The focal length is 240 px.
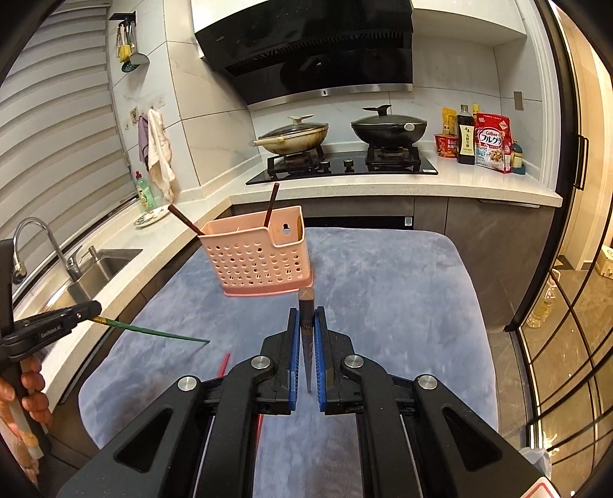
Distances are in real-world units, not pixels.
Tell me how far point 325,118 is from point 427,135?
565mm

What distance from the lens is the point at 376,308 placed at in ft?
1.259

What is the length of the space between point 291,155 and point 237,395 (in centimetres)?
111.3

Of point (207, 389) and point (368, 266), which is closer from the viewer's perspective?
point (207, 389)

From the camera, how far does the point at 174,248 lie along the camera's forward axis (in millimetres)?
630

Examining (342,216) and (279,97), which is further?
(279,97)

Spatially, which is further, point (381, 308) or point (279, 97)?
point (279, 97)

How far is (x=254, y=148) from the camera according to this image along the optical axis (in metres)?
1.297

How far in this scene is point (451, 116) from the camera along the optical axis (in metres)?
0.892

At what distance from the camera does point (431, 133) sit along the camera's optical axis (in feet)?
3.344

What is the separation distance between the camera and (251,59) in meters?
0.794

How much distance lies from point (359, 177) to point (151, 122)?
2.954 ft

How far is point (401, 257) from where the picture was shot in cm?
48.3

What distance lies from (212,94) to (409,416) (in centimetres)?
126.0

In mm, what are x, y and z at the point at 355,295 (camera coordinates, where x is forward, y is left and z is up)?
(419, -86, -68)

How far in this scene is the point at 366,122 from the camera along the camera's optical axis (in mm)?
792

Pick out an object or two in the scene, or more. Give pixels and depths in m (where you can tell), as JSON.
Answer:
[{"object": "brown chopstick", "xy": [306, 326], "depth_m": 0.121}, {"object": "green chopstick", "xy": [153, 332]}]

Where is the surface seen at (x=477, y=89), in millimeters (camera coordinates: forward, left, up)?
(772, -897, 890)
